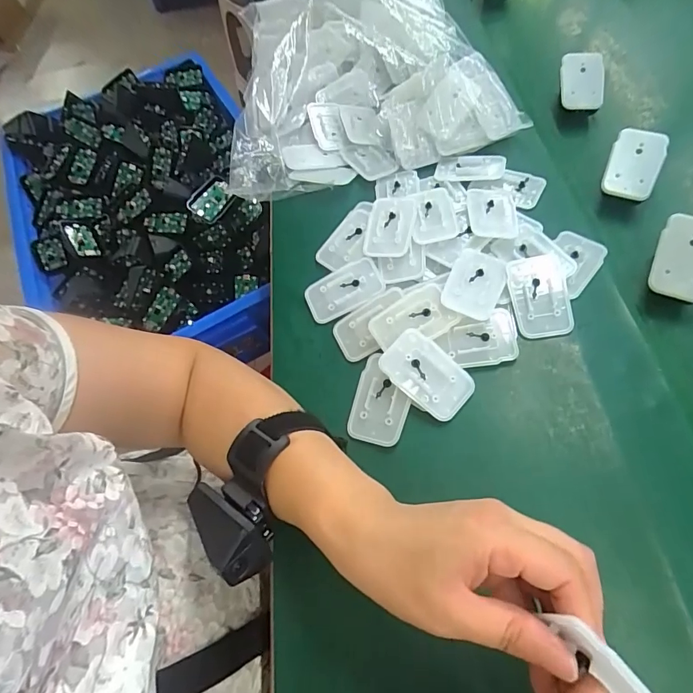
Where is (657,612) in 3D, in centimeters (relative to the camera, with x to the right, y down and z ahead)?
(18.3, 15.5, 24.9)

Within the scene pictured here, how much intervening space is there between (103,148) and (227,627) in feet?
2.324

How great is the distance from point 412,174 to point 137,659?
0.430 m

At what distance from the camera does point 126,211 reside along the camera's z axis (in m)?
0.652

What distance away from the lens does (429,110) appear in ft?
1.383

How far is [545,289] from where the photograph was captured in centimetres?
34.5

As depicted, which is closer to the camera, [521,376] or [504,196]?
[521,376]

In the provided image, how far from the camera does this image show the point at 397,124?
17.04 inches

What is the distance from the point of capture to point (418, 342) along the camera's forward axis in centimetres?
33.6

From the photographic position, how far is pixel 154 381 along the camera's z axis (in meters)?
0.300

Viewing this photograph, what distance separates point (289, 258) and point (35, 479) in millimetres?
272

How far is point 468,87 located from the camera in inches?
16.41

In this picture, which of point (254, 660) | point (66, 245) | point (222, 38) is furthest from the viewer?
point (222, 38)

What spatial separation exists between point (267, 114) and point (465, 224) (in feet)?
0.829

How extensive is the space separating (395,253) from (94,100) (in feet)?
2.170

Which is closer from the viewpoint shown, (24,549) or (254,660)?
(24,549)

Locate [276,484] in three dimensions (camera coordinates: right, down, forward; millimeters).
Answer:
(-39, 80, 264)

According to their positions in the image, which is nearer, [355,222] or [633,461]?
[633,461]

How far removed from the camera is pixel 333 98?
486 millimetres

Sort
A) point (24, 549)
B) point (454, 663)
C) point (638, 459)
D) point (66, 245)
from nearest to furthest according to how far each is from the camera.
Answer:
1. point (24, 549)
2. point (454, 663)
3. point (638, 459)
4. point (66, 245)

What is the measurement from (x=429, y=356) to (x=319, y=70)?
372mm

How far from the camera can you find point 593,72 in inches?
16.69

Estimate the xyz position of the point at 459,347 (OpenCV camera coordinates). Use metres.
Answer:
(0.091, 0.000, 0.339)
